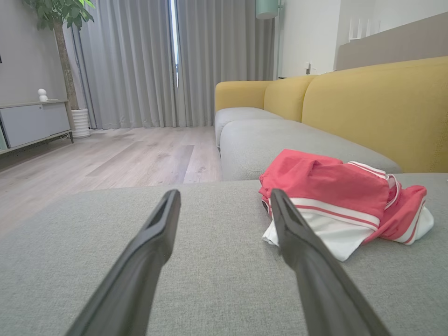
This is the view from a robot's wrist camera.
**Question:** Along the optical axis, what's the offset from the garment at (345,200) to the point at (247,59)? Give it in feet.
**Answer:** 10.4 ft.

**Question:** Distance of the point at (236,54) relative to the garment at (345,200)? Give it in feet.
**Answer:** 11.8 ft.

**Question:** Tell me if the point at (289,129) is farther away than the point at (223,43).
**Answer:** No.

